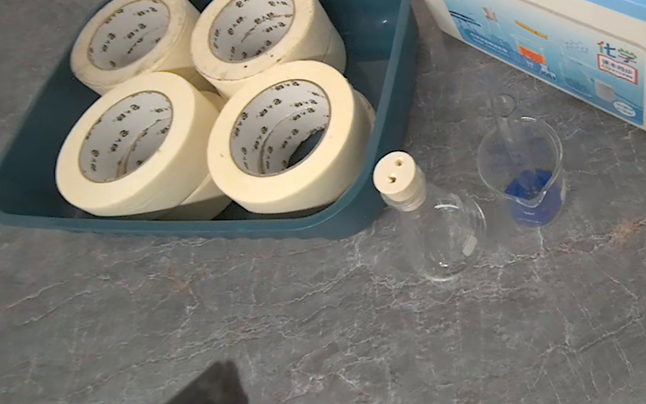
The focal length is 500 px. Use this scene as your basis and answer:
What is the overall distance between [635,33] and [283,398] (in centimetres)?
34.0

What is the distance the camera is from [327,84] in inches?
16.40

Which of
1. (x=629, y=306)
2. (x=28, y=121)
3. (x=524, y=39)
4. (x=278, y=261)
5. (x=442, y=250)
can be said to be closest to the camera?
(x=629, y=306)

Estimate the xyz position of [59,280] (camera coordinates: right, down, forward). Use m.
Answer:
(-0.220, 0.057, 0.567)

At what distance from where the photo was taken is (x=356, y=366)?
1.305ft

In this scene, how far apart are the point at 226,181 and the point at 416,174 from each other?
6.66 inches

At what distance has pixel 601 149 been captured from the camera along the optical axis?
35.8cm

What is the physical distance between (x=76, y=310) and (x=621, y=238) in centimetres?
46.3

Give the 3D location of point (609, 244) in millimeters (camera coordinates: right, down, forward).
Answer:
(204, 33, 333)

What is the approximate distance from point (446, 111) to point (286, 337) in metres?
0.213

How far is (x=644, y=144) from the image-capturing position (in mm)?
341

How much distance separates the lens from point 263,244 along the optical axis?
47.9 centimetres

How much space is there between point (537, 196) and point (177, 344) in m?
0.312

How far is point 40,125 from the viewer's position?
569mm

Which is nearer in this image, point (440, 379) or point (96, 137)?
point (440, 379)

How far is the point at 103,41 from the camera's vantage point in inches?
22.43

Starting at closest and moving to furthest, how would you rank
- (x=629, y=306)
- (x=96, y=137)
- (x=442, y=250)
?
1. (x=629, y=306)
2. (x=442, y=250)
3. (x=96, y=137)

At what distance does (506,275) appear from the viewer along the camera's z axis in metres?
0.364

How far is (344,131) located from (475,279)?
0.470 feet

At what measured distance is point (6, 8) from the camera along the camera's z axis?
0.856m

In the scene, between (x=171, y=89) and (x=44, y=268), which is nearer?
(x=171, y=89)

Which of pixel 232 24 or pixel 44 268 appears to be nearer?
pixel 232 24

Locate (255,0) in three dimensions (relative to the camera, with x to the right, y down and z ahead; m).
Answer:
(-0.061, -0.179, 0.496)
